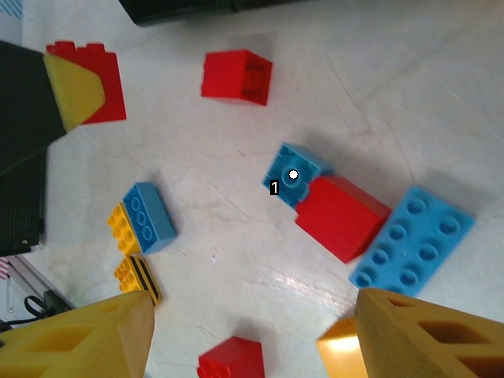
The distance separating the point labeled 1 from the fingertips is 11.5 cm.
